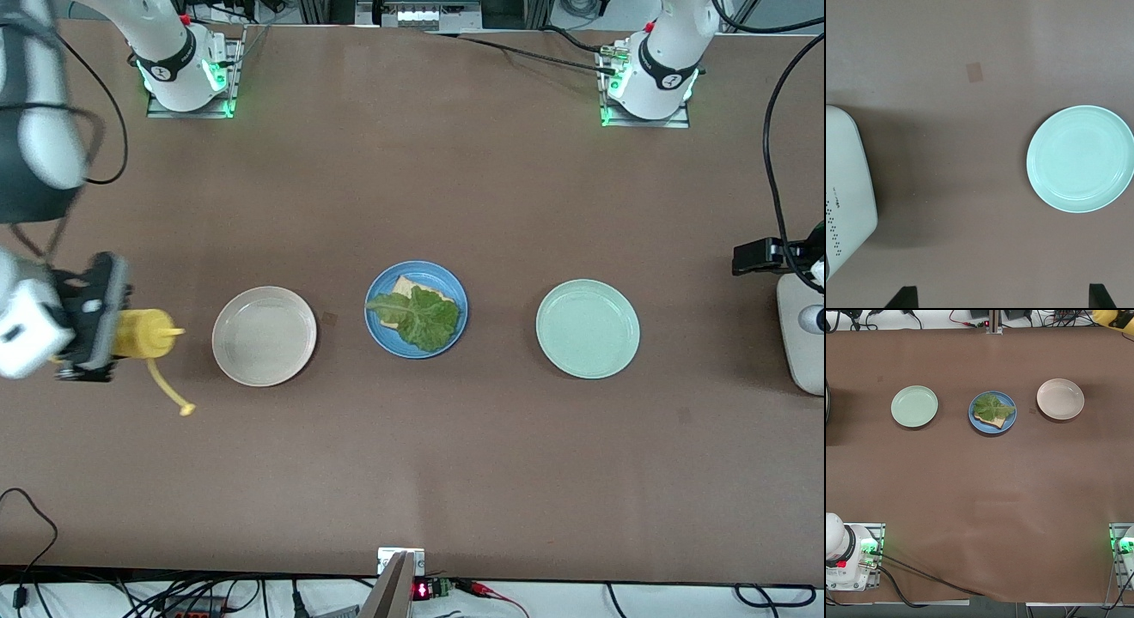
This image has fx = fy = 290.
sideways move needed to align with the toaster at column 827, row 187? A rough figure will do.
Estimate: 26cm left.
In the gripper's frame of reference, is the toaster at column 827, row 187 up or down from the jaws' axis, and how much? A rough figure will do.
That's 3cm up, gripper frame.
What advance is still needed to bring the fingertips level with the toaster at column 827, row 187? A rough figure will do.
Approx. 24cm.
